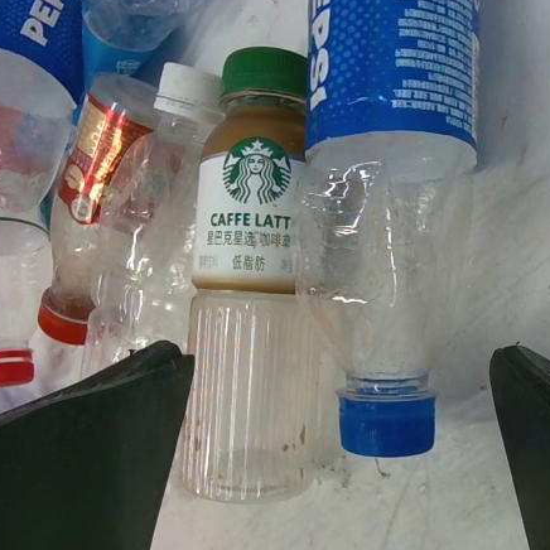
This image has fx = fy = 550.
If you cut out the red cap at pixel <3, 368> and the blue cap at pixel <386, 427> and pasted them in a row keeping their left-to-right order, which would be leftmost, the red cap at pixel <3, 368> or the blue cap at pixel <386, 427>? Return JSON. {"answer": "the red cap"}
If a scanner bar swept this photo starting at its right side, which would it pass over later, the blue cap at pixel <386, 427> or the red cap at pixel <3, 368>? Return JSON. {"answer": "the red cap"}
